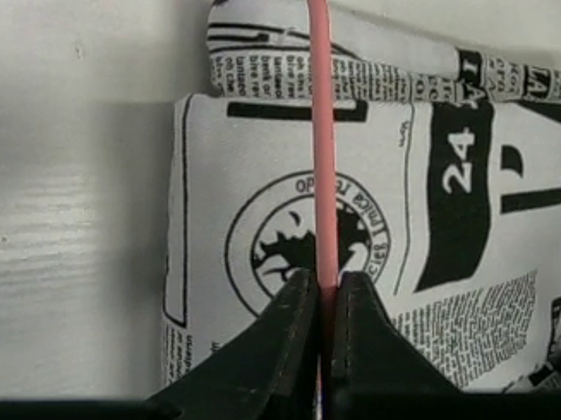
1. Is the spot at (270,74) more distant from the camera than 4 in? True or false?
True
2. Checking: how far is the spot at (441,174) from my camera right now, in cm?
21.7 cm
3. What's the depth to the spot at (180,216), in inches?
7.2 in
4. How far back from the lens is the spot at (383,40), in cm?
23.5 cm
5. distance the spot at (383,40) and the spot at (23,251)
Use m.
0.136 m
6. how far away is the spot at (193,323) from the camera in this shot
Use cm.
19.0 cm
